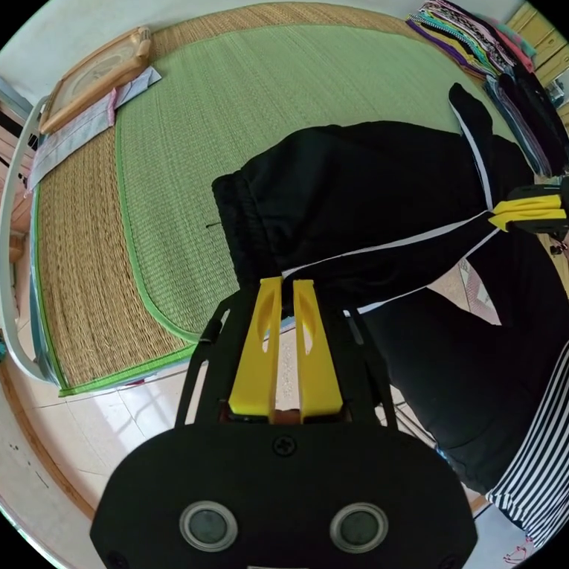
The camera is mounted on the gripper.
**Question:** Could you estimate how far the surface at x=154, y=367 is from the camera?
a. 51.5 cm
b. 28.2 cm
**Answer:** b. 28.2 cm

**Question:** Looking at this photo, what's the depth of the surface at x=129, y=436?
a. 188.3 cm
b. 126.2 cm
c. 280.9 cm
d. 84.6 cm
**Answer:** d. 84.6 cm

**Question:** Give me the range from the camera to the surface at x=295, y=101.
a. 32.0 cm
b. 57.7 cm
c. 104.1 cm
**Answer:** a. 32.0 cm

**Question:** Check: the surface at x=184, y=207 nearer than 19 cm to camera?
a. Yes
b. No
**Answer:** b. No

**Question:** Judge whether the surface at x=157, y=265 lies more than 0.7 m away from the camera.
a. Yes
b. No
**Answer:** b. No

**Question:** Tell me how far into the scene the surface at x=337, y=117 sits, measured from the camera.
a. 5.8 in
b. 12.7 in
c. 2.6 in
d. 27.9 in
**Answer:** b. 12.7 in

